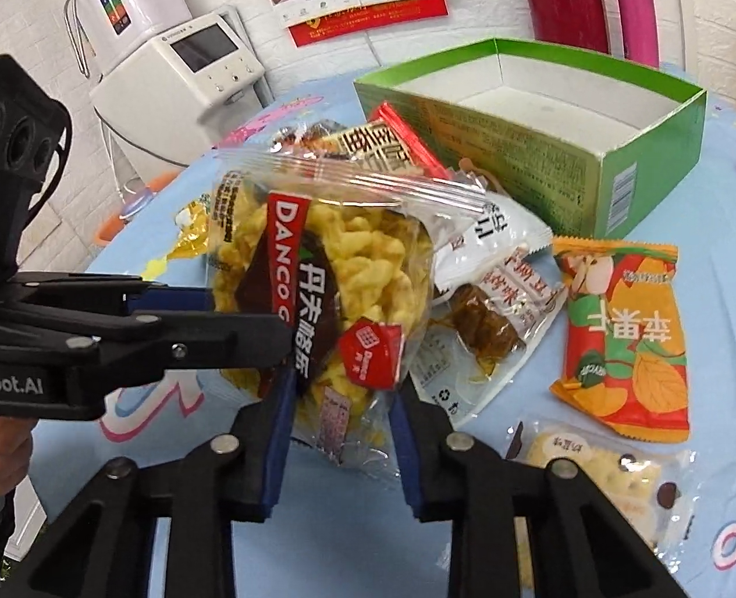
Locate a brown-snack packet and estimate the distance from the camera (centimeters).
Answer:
[483, 315], 15.7 centimeters

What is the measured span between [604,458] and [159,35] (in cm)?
94.0

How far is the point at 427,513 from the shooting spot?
0.067 meters

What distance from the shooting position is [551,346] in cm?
15.9

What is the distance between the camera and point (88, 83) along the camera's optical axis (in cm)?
71.3

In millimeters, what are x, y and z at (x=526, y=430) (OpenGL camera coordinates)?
(69, -56, -136)

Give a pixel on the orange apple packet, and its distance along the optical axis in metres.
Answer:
(623, 327), 0.132 metres

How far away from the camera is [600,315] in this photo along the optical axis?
13.7cm

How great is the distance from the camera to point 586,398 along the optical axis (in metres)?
0.128

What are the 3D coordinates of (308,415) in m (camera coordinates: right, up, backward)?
(-0.020, -0.039, -0.116)

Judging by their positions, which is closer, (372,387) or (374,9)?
(372,387)

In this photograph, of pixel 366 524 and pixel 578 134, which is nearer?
pixel 366 524

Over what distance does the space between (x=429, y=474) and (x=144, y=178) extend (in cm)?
114.9

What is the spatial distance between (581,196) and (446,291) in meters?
0.088

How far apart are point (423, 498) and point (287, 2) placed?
0.898 meters

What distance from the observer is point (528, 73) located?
35.1cm

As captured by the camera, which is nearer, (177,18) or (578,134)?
(578,134)

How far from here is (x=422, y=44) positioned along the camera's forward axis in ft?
2.056

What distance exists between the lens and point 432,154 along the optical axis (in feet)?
0.828
